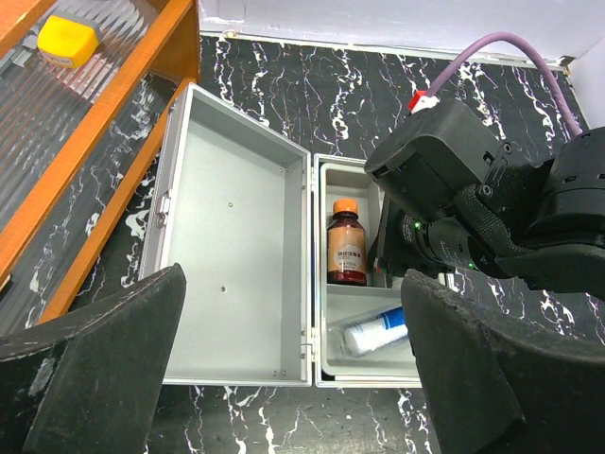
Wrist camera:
From the image, the width of the brown bottle at (345, 231) is estimated at 3.9 centimeters.
Along the camera's viewing axis, the yellow block is 35.6 centimeters out.
